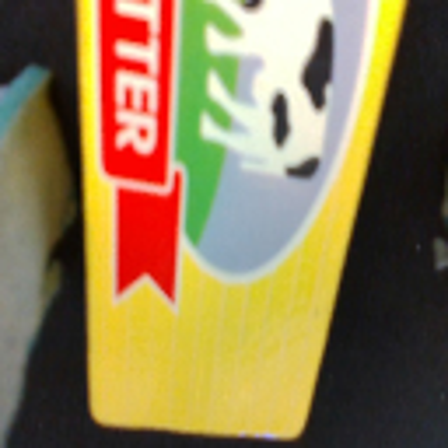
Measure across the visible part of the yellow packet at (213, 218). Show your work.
Real span ≈ 3.4 cm
Edge pixels: (85, 218), (351, 218)
Span in pixels = 351 - 85 = 266 px
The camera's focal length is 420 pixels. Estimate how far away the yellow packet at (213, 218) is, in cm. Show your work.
Depth = focal length × real span / span in pixels = 420 × 3.4 / 266 = 5.4 cm
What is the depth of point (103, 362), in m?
0.063
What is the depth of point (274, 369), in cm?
6.3
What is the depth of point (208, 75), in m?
0.048
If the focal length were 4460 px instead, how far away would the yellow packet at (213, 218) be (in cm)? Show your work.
Depth = focal length × real span / span in pixels = 4460 × 3.4 / 266 = 57.0 cm
